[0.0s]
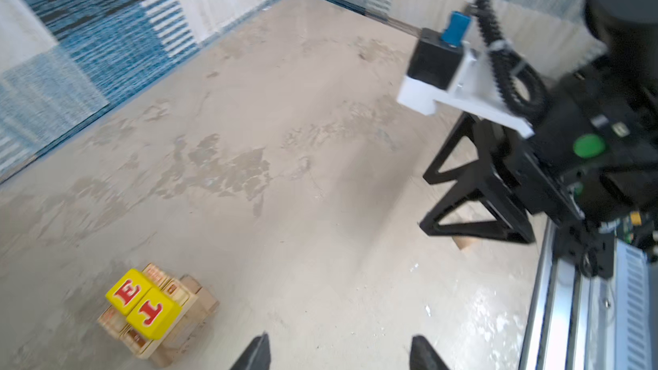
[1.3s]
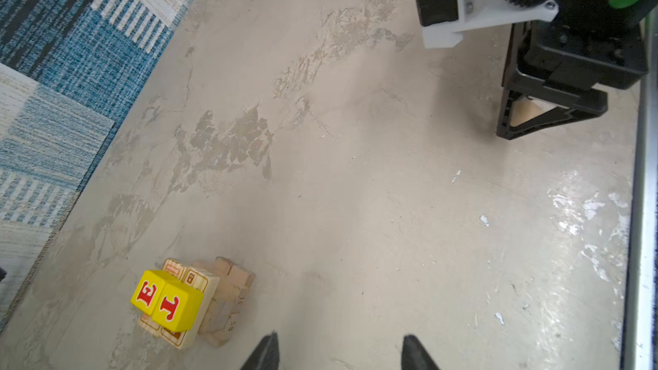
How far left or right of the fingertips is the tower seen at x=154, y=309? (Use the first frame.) left by 16.4 centimetres
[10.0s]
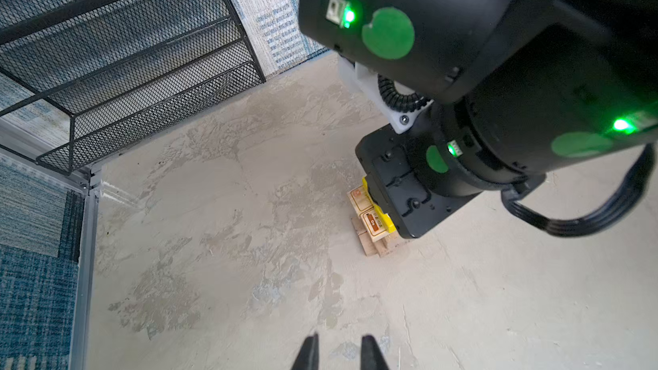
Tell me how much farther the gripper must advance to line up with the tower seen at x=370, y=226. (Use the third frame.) 17.0 centimetres
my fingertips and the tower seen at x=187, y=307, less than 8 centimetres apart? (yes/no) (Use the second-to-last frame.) no
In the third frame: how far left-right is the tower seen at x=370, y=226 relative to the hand right by 3.5 centimetres
